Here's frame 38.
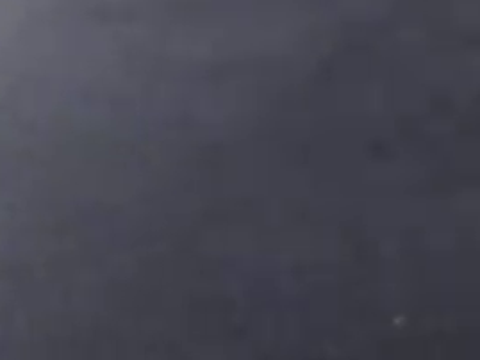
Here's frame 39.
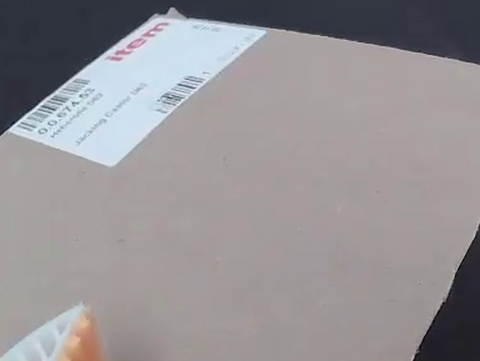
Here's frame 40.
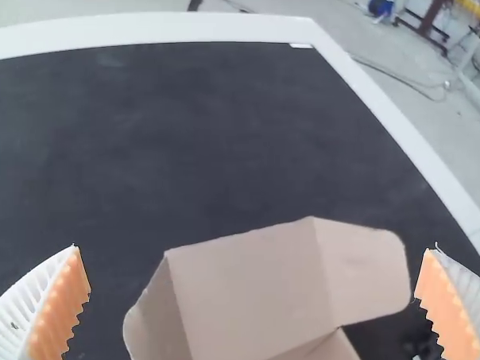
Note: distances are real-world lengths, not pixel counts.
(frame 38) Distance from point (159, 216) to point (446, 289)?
170 mm.
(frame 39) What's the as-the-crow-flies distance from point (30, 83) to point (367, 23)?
208 mm.
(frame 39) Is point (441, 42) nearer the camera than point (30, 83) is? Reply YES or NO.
NO.
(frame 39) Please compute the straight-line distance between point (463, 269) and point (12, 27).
258 mm.
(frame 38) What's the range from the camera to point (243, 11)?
808 mm.
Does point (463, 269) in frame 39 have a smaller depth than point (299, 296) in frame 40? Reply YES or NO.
YES.
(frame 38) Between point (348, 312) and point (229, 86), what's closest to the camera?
Point (348, 312).
